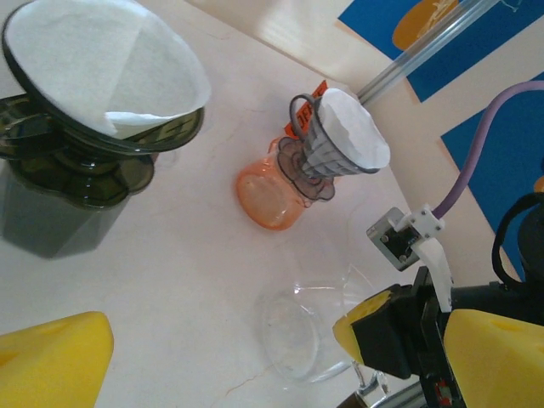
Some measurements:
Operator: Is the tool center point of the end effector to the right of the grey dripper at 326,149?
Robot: no
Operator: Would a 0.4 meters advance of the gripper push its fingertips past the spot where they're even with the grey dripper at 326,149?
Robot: yes
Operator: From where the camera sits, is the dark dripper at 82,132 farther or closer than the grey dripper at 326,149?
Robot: closer
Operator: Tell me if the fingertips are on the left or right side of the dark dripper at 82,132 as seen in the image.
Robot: right
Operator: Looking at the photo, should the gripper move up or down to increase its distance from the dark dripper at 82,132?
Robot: down
